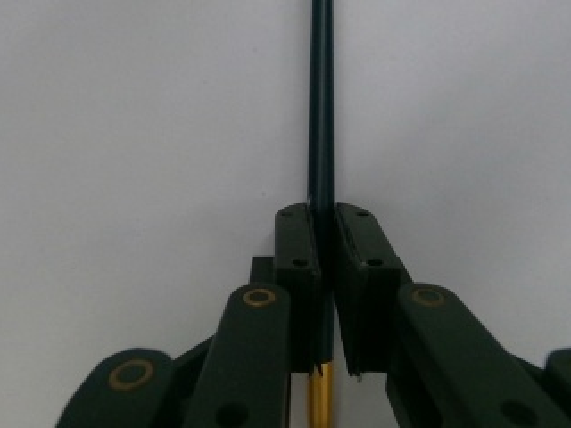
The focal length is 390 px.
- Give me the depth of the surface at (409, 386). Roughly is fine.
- The surface at (409, 386) sits about 7cm away.
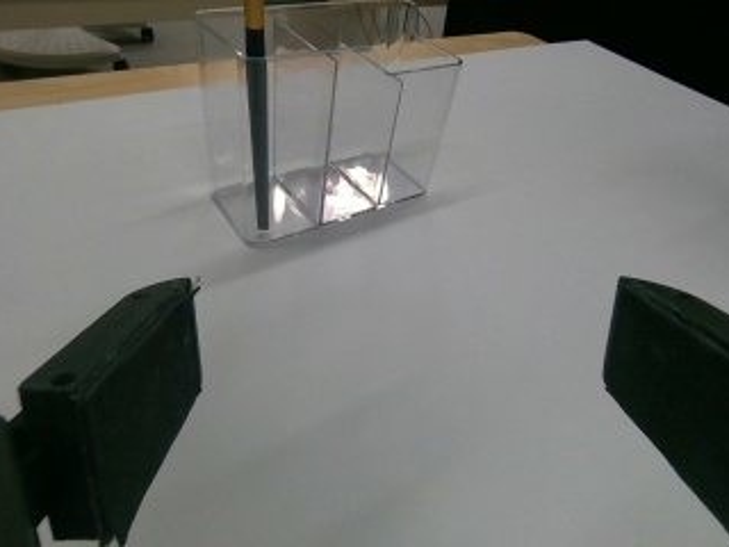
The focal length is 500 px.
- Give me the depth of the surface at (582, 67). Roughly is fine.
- The surface at (582, 67) sits about 55cm away.
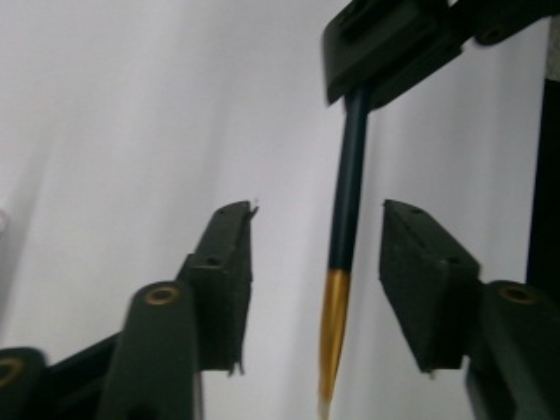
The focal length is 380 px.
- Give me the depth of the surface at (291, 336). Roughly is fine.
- The surface at (291, 336) sits about 21cm away.
